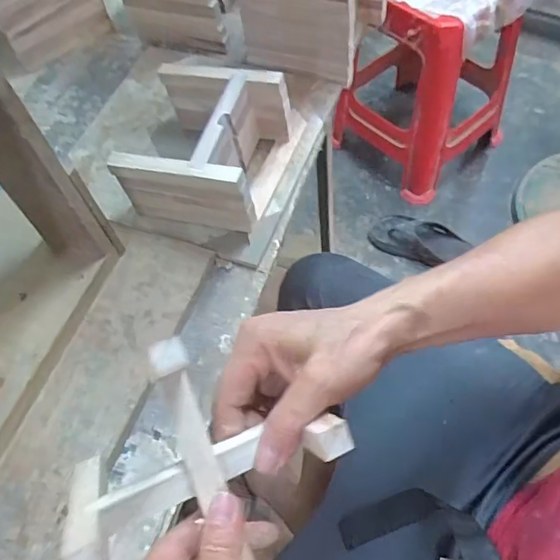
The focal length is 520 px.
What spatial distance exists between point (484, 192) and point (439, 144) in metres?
0.25

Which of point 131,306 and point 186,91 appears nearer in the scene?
point 131,306

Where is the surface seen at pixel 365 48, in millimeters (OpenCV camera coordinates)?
(266, -722, 1622)

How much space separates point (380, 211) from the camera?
1345 millimetres

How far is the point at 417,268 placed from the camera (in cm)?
126.4

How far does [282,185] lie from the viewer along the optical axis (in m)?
0.61

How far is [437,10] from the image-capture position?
1.03 m

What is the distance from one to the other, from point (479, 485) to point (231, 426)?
0.26 meters

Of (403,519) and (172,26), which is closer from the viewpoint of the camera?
(403,519)

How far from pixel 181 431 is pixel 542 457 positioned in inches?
12.82

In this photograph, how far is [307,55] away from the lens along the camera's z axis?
2.210 ft

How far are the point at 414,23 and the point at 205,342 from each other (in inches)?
33.92

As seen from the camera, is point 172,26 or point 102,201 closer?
point 102,201

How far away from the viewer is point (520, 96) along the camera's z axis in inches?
57.82

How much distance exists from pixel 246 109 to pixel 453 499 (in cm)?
45.3

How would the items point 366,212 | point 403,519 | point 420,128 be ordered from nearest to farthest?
point 403,519
point 420,128
point 366,212

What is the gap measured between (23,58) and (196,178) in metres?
0.41

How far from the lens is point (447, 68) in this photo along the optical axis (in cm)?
106.7

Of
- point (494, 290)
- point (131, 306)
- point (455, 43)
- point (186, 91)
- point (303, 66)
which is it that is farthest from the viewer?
point (455, 43)

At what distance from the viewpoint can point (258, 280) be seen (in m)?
0.57

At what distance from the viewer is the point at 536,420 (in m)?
0.48

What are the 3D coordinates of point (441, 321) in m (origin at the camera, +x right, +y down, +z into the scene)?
(0.112, 0.029, 0.363)

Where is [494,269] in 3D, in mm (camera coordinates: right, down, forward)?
(152, -7, 369)
